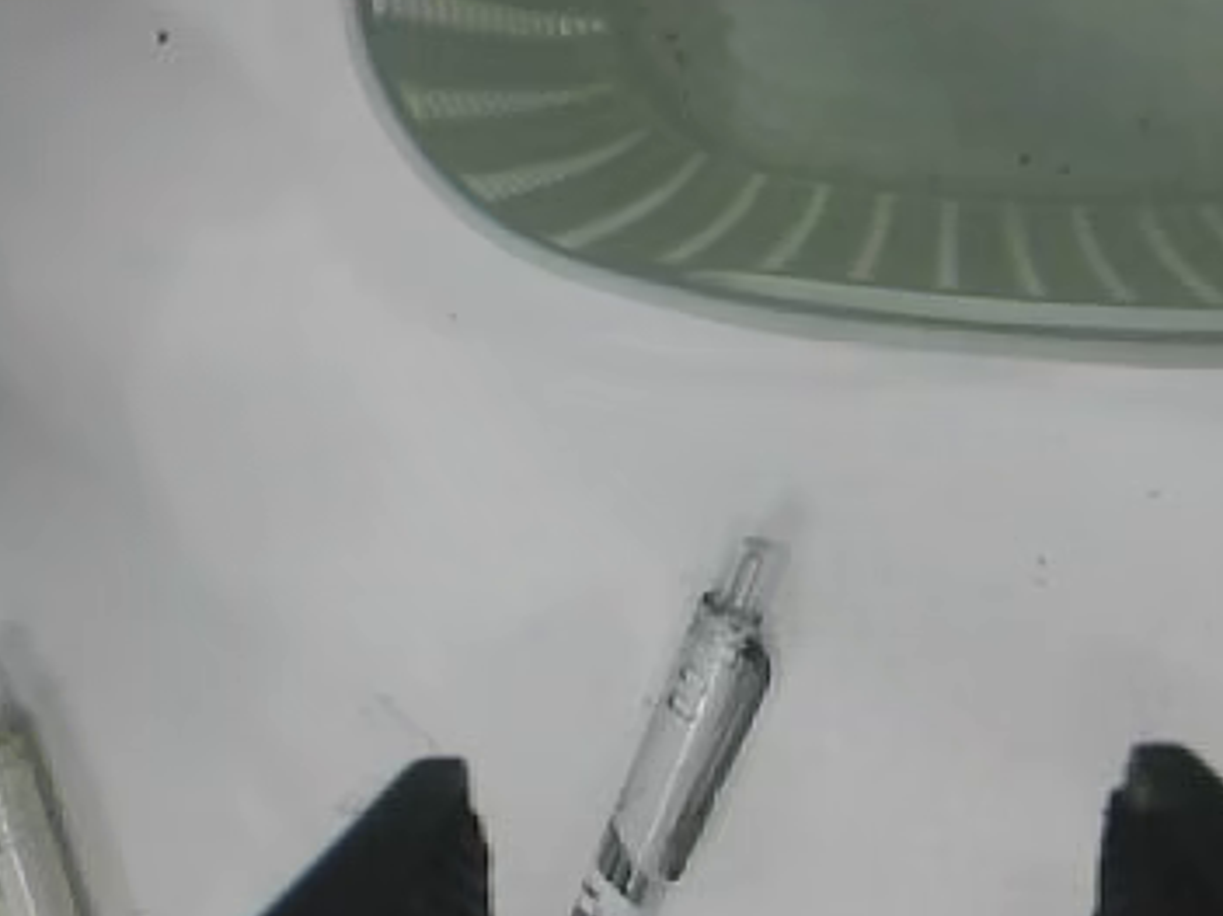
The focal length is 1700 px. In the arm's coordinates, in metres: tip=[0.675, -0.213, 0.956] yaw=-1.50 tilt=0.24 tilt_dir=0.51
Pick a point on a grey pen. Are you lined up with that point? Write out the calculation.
Grey pen: at (702, 719)
Spot straight below the gripper: (866, 396)
Gap right in the image ≈ -0.027 m
Gap up in the image ≈ -0.051 m
Image right, in the arm's axes = (cos(yaw), sin(yaw)) = (cos(-1.50), sin(-1.50)) = (0.071, -0.997)
Image up, in the arm's axes = (-sin(yaw), cos(yaw)) = (0.997, 0.071)
Move = gap right × image right + gap up × image up = -0.027 × (0.071, -0.997) + (-0.051) × (0.997, 0.071) = (-0.053, 0.023) m
New position = tip + move = (0.675, -0.213) + (-0.053, 0.023) = (0.622, -0.190) m
Length of the move = √((-0.053)² + 0.023²) = 0.058 m
Lined up (within 0.02 m)? 0.058 ≥ 0.02, so no
